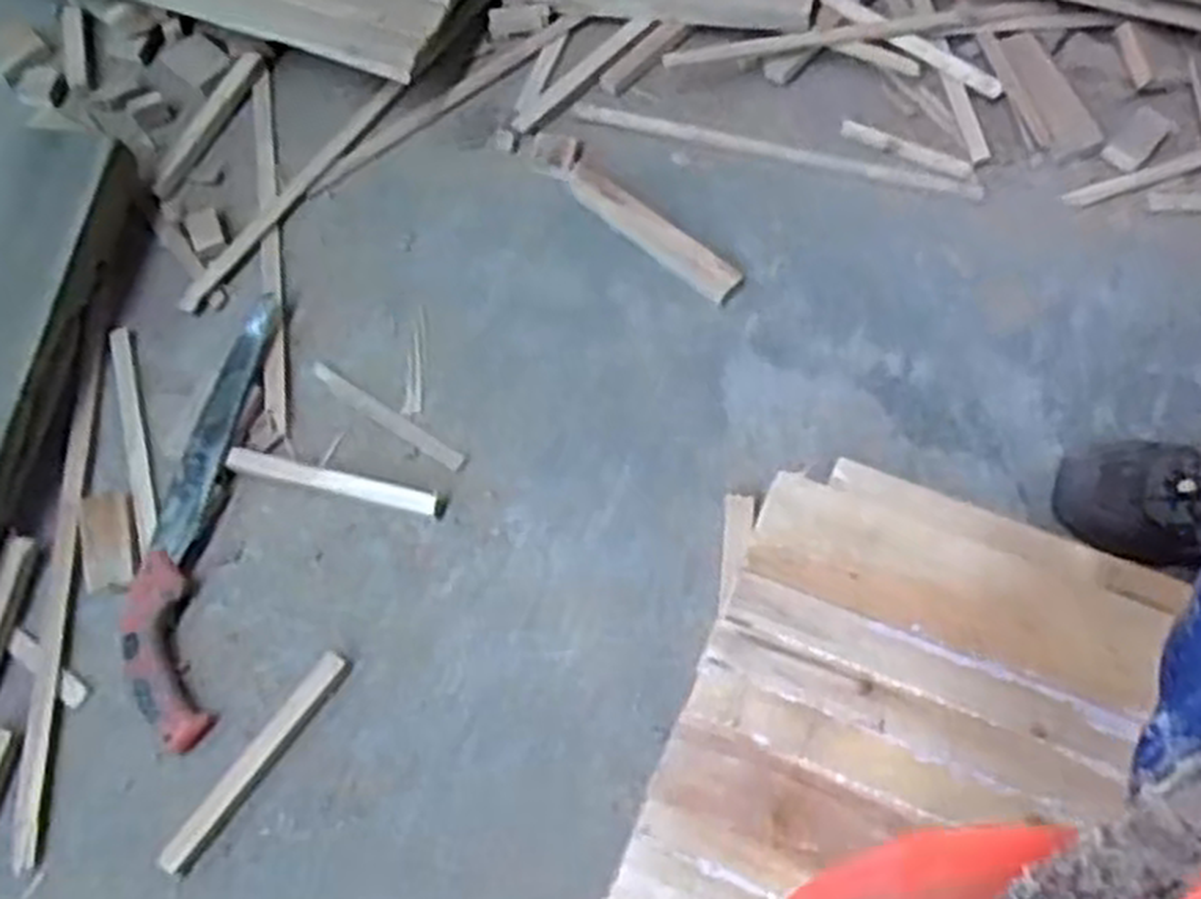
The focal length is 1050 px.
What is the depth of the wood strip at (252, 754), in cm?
78.9
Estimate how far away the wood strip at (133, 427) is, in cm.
90.2
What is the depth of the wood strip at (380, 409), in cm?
90.4
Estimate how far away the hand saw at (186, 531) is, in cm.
86.5
